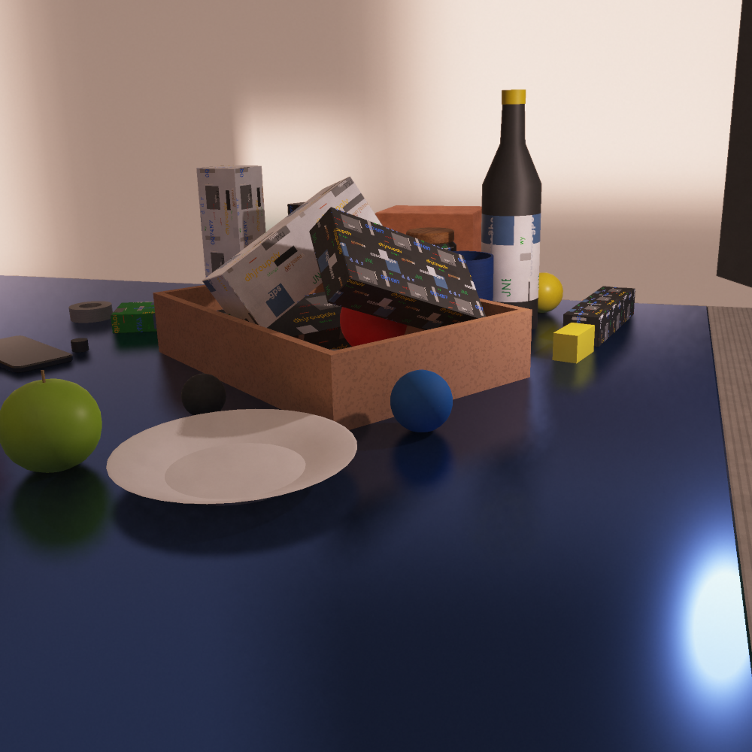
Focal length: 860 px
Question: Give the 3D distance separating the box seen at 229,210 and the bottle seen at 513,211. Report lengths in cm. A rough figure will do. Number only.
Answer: 49

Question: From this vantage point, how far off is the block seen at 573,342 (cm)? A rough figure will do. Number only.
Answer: 97

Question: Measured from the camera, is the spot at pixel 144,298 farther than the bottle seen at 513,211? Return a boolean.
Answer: True

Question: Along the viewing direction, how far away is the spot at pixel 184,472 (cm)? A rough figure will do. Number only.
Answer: 70

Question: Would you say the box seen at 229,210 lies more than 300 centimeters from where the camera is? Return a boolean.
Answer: False

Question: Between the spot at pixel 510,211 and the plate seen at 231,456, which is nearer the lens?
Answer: plate seen at 231,456

